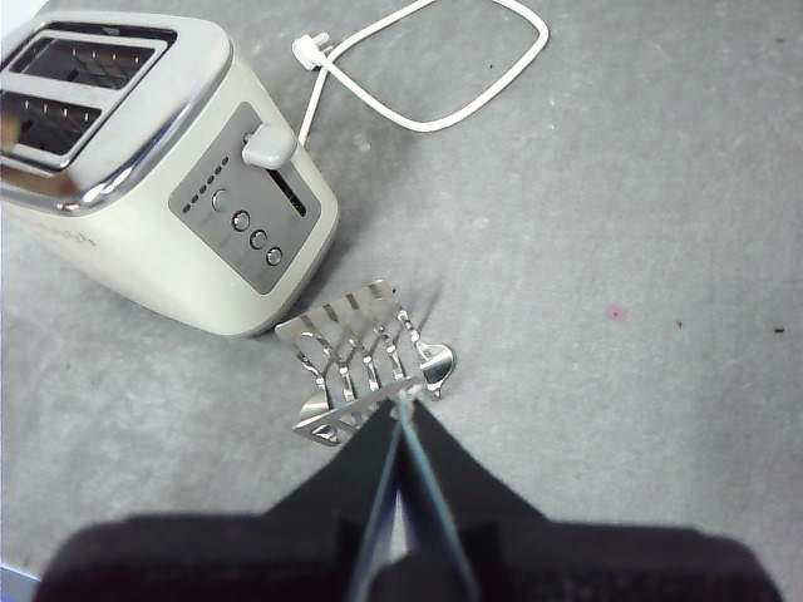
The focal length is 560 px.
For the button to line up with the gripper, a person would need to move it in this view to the right.
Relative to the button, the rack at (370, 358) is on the right in the image.
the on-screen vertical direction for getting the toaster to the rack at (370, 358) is down
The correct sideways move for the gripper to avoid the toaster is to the right.
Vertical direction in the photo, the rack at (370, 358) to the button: up.
